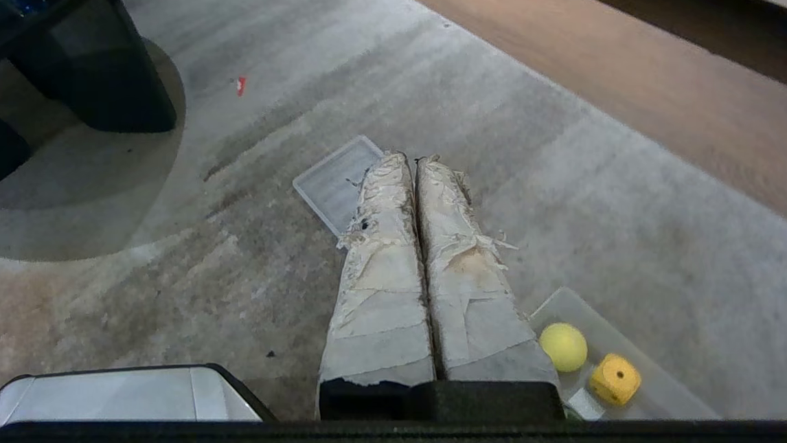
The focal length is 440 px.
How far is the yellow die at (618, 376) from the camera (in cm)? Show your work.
True size ≈ 6.2 cm
Edge pixels: (601, 398), (629, 363)
Size in pixels = √((629 − 601)² + (398 − 363)²) = 45 px
Depth = focal length × true size ÷ size in pixels = 440 × 6.2 ÷ 45 = 60.6 cm
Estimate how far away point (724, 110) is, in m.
0.872
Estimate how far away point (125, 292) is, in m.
0.809
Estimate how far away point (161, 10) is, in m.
1.325
